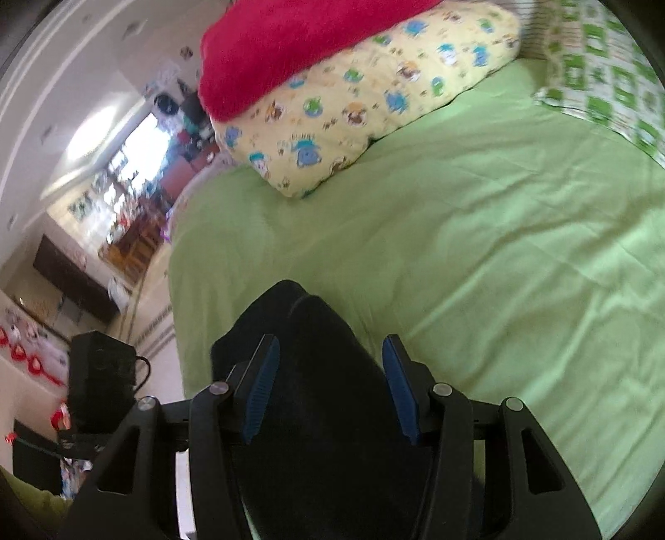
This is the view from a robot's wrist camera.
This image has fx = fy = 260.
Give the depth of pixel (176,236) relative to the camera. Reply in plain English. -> The camera is separated from pixel (176,236) by 0.396 meters.
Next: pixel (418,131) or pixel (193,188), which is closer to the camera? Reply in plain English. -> In this photo, of pixel (418,131) and pixel (193,188), the one closer to the camera is pixel (418,131).
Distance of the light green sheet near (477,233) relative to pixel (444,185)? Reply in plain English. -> Measured point to point, pixel (444,185) and the light green sheet near (477,233) are 0.063 meters apart.
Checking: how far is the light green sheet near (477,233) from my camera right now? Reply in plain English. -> The distance from the camera to the light green sheet near (477,233) is 0.169 meters.
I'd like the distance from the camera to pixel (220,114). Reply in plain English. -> Relative to the camera, pixel (220,114) sits at a depth of 0.258 meters.
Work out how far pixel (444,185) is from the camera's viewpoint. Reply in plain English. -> Relative to the camera, pixel (444,185) sits at a depth of 0.208 meters.
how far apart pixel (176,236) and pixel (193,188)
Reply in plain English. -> The Euclidean distance from pixel (176,236) to pixel (193,188) measures 0.124 meters.
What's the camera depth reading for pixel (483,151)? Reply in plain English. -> Looking through the camera, pixel (483,151) is about 0.201 meters away.
